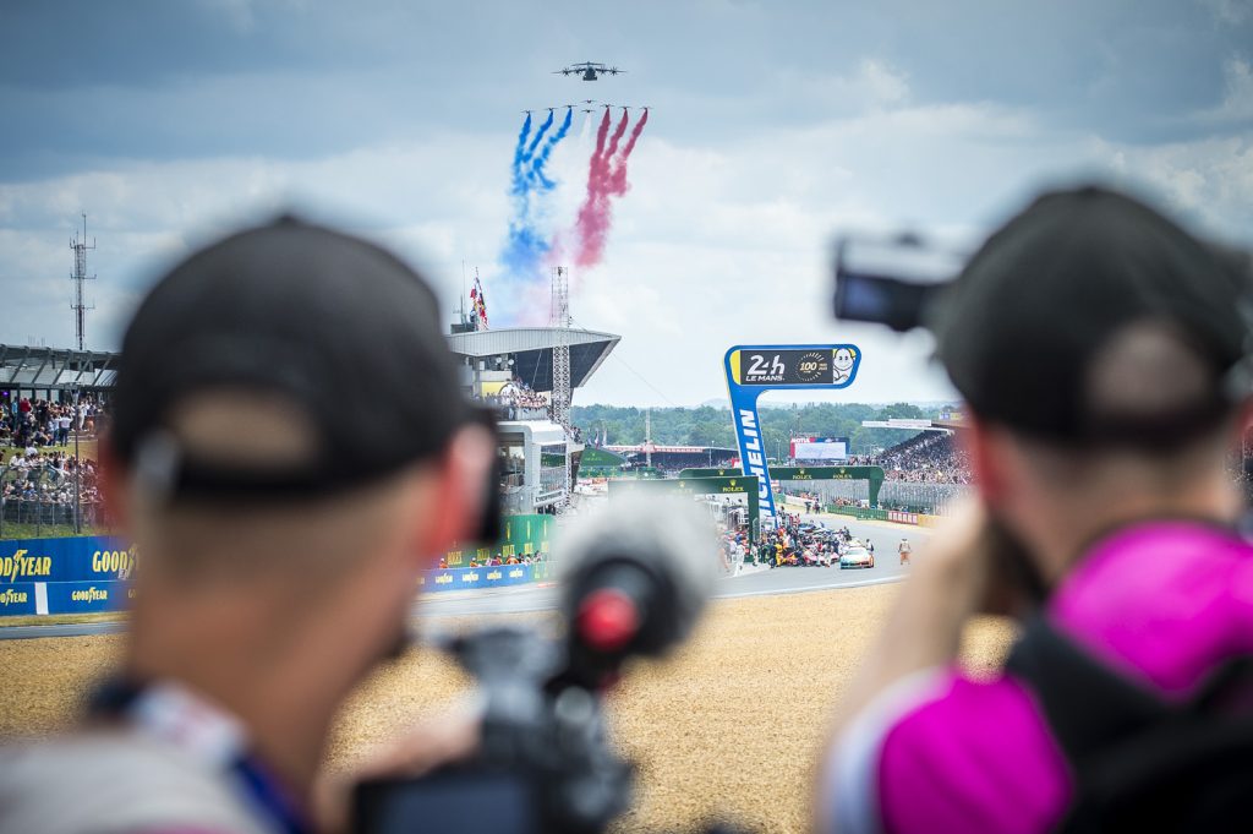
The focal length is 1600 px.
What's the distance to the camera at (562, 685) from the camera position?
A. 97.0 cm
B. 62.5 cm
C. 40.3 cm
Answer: A.
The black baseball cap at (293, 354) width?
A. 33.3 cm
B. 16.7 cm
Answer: B.
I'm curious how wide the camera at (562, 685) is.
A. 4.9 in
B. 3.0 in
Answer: A.
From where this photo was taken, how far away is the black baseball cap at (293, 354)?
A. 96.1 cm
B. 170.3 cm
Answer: A.
